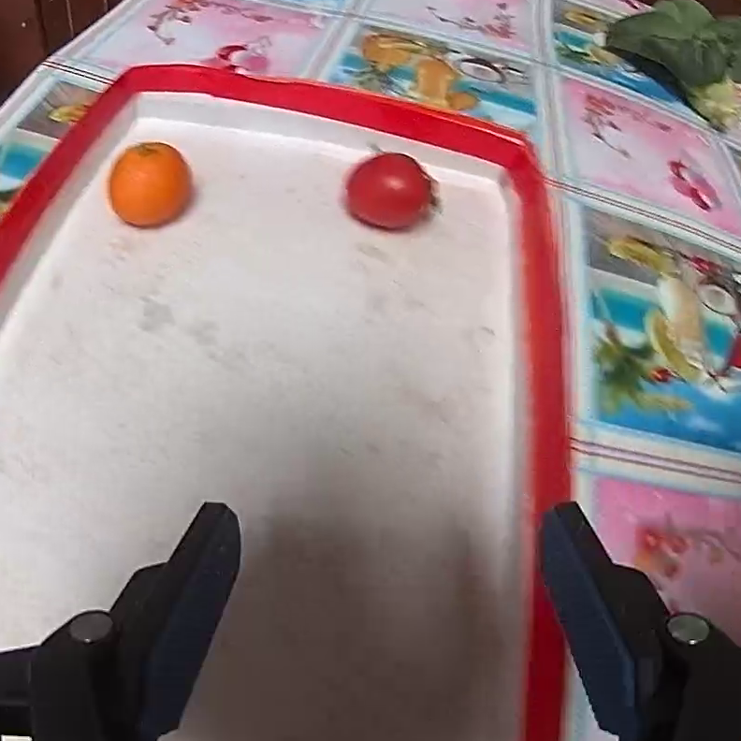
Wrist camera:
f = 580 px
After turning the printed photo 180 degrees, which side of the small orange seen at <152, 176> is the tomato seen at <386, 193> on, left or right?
left
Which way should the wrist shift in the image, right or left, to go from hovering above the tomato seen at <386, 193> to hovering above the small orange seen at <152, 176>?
left
